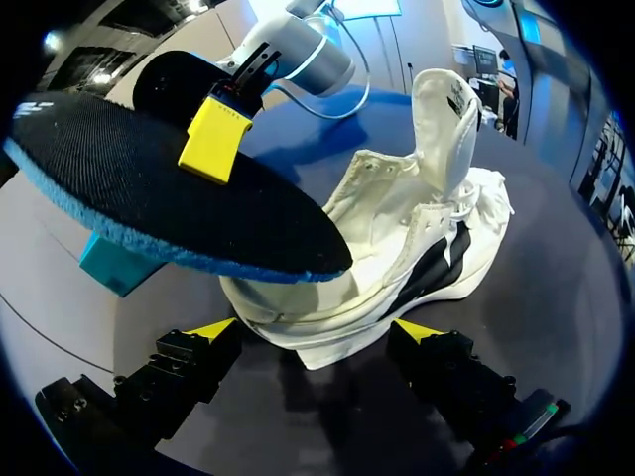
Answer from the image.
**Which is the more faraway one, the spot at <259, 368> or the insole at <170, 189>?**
spot at <259, 368>

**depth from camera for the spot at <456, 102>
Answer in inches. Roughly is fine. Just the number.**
3

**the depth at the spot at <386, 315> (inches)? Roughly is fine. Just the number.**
5

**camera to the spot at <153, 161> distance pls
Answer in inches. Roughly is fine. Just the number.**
2

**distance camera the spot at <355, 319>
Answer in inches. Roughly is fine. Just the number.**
4

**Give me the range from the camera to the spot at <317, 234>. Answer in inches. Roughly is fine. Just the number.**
4

